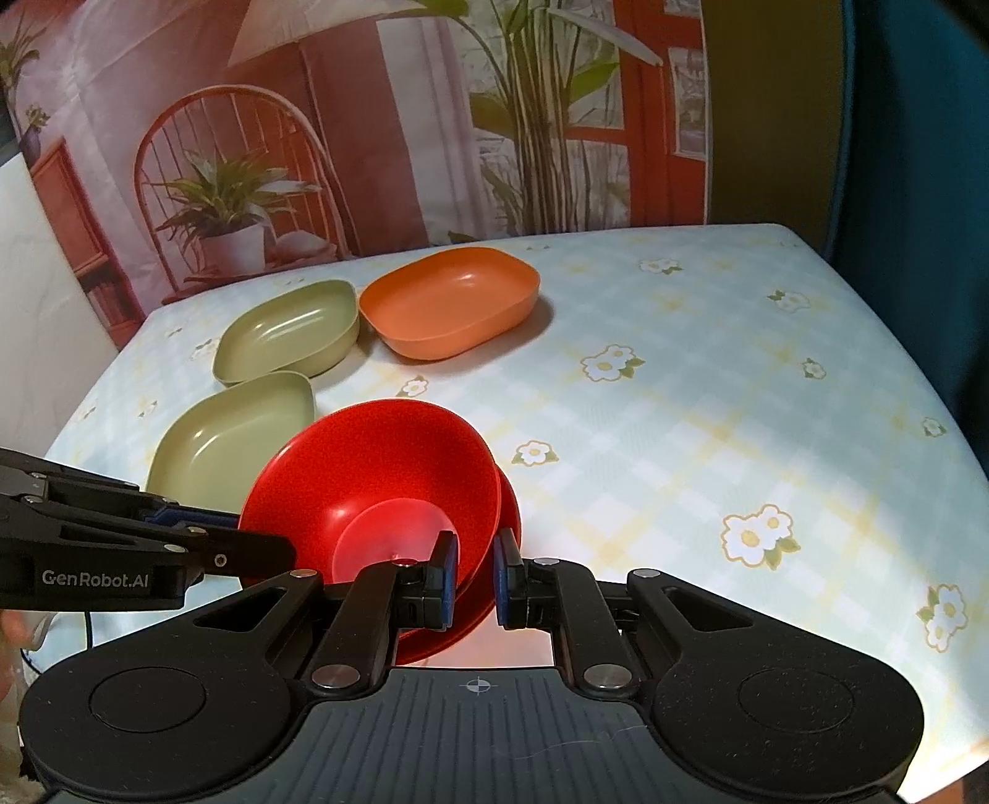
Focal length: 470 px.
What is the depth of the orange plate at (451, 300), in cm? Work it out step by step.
Physical size ≈ 14.6 cm
Edges: (377, 333), (530, 266)
Size in pixels = √((530 − 377)² + (333 − 266)²) = 167 px
Distance = focal length × physical size / size in pixels = 470 × 14.6 / 167 = 41.1 cm
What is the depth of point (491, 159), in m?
0.518
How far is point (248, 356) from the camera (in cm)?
41.6
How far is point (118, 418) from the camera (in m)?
0.415
